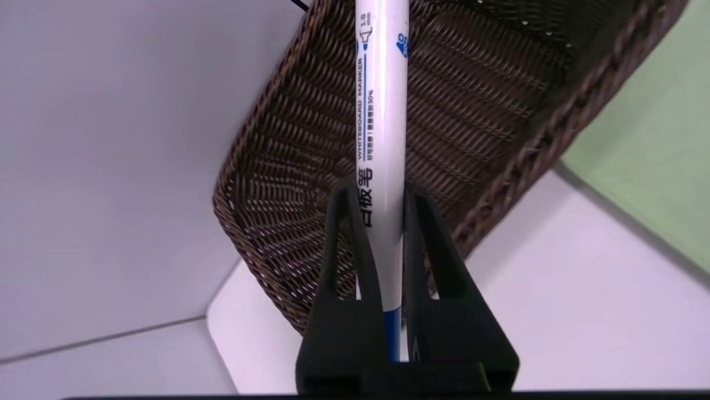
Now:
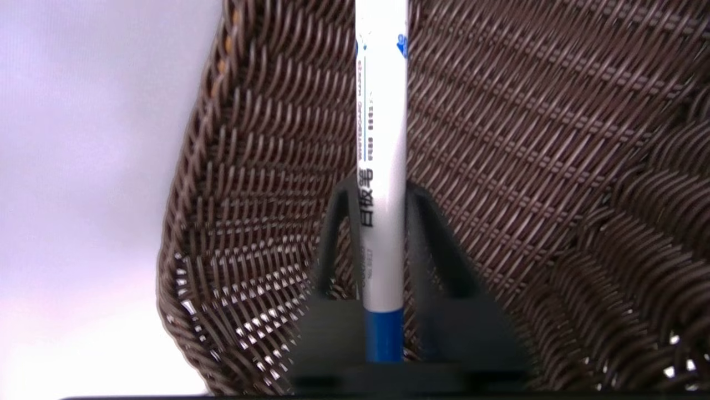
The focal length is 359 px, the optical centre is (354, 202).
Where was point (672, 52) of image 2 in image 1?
[525, 94]
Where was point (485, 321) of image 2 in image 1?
on the gripper
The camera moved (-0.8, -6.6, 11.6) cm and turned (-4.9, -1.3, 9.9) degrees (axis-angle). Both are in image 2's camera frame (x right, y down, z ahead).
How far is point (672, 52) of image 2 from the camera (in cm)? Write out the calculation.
In image 1: (525, 94)
Lens distortion: small
With the camera's turn undone = (525, 94) rotated by (4.9, 1.3, -9.9) degrees = (516, 28)
Disparity in x = 516 - 672 = -156 px
Pixels from centre = 516 - 354 = 162 px
Depth = (focal length × move right - pixels from centre × move ahead) / disparity = (359 × (-0.8) - 162 × 11.6) / (-156) = (-287.2 - 1879.2) / (-156) = -2166.4 / (-156) = 13.9 cm
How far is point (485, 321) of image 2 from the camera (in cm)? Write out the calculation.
In image 1: it moves with the camera, so can't triangulate
Estimated depth ≈ 9.9 cm
